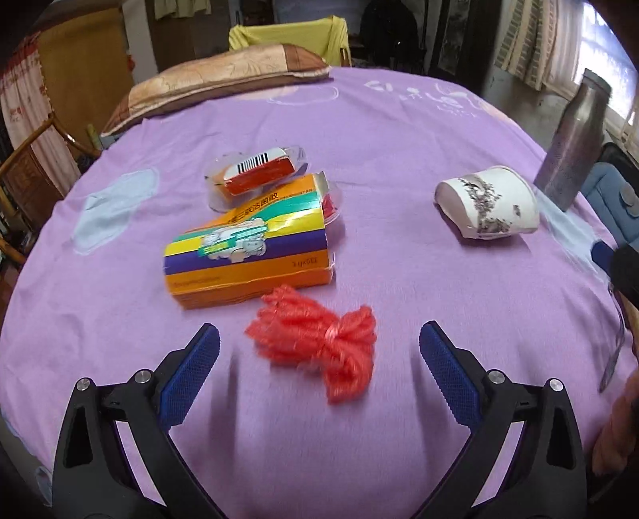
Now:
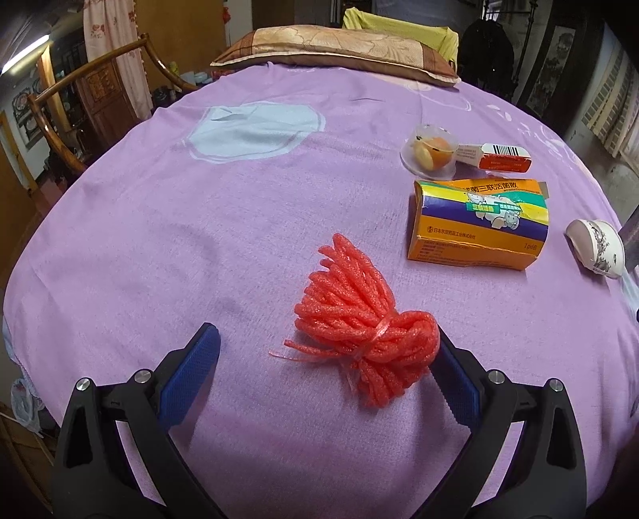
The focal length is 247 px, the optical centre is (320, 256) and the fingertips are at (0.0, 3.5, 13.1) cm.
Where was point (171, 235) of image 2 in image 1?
[65, 323]
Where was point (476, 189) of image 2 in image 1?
[235, 220]
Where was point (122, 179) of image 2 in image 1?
[40, 280]
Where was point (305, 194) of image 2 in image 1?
[128, 268]
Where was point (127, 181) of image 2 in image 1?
[42, 281]
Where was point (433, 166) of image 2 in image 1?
[228, 198]
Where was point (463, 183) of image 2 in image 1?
[228, 215]
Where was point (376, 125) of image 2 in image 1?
[203, 166]
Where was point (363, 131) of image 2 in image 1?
[189, 180]
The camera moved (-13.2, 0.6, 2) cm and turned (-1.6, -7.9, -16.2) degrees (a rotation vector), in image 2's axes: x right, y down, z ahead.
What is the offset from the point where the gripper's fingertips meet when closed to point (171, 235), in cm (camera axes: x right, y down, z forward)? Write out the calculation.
Match in image 1: (65, 323)
Lens distortion: too large to triangulate
Depth by eye: about 14.3 cm
Right of the camera: about -9.9 cm
Down from the camera: about -1.4 cm
Offset = (right, down, depth) - fingertips = (-9.9, -1.4, 14.3) - (0.0, 3.5, 13.1) = (-9.9, -4.9, 1.2) cm
Between the fingers? no
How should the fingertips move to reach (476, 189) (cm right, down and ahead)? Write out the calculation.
Match in image 1: (235, 220)
Lens distortion: too large to triangulate
Depth by eye: about 14.2 cm
Right of the camera: about 10.9 cm
Down from the camera: about -4.6 cm
Offset = (right, down, depth) - fingertips = (10.9, -4.6, 14.2) - (0.0, 3.5, 13.1) = (10.9, -8.1, 1.1) cm
Between the fingers? no
